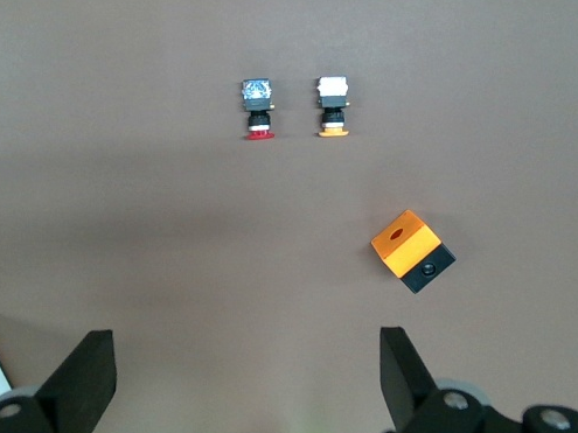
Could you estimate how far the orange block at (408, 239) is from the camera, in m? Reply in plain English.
The camera is separated from the orange block at (408, 239) by 0.569 m.
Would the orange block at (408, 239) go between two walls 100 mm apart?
yes
